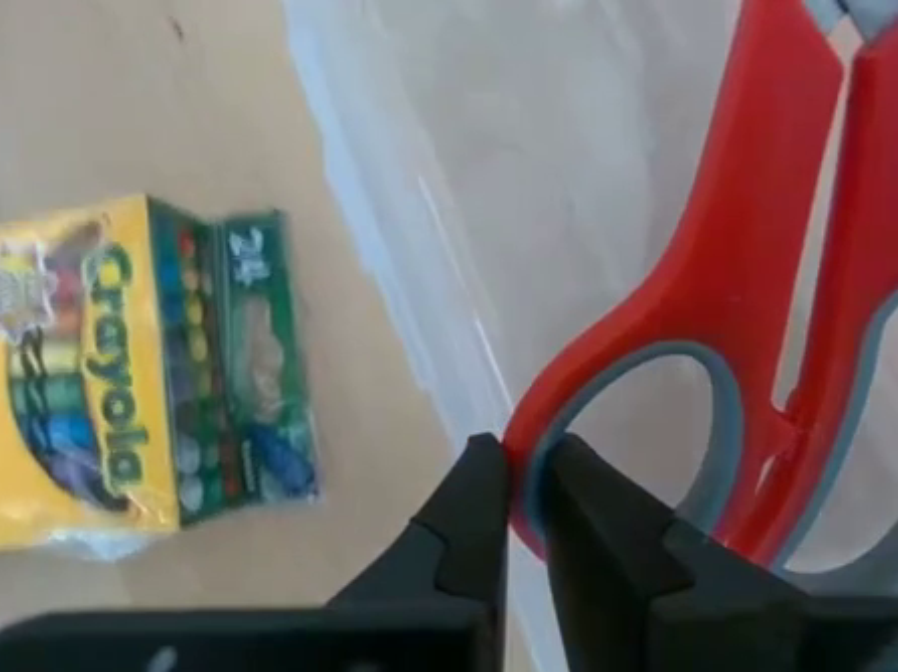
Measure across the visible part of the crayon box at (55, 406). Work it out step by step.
Physical size ≈ 6.9 cm
Opposite edges: (31, 222), (74, 541)
Size in the image = √((74 − 31)² + (541 − 222)²) = 322 px
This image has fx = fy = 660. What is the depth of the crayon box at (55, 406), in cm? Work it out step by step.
Depth = focal length × physical size / size in the image = 660 × 6.9 / 322 = 14.1 cm
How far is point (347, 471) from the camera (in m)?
0.16
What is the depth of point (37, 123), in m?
0.18
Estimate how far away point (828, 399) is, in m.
0.09
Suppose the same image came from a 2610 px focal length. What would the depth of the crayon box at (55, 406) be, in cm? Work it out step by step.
Depth = focal length × physical size / size in the image = 2610 × 6.9 / 322 = 55.9 cm
